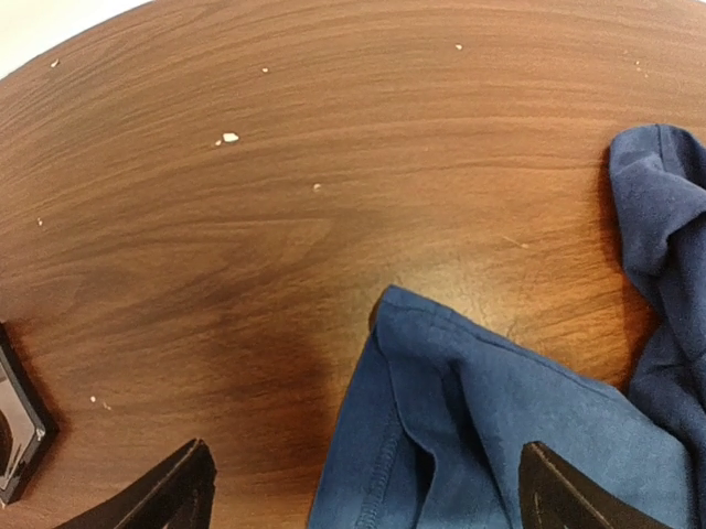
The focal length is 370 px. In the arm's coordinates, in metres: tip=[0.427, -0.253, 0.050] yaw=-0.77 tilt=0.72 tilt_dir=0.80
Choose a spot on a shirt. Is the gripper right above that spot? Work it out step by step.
Shirt: at (485, 430)
Spot straight below the gripper: (366, 446)
Error right in the picture ≈ 0.040 m
Error up in the picture ≈ 0.006 m
Picture right, in the arm's axes = (cos(yaw), sin(yaw)) = (cos(-0.77), sin(-0.77)) = (0.718, -0.696)
Picture up, in the arm's axes = (-sin(yaw), cos(yaw)) = (0.696, 0.718)
Move = error right × picture right + error up × picture up = 0.040 × (0.718, -0.696) + 0.006 × (0.696, 0.718) = (0.033, -0.024) m
Target = tip + move = (0.427, -0.253) + (0.033, -0.024) = (0.460, -0.277) m
Distance to move = √(0.033² + (-0.024)²) = 0.041 m
Lined up (within 0.02 m)? 0.041 ≥ 0.02, so no
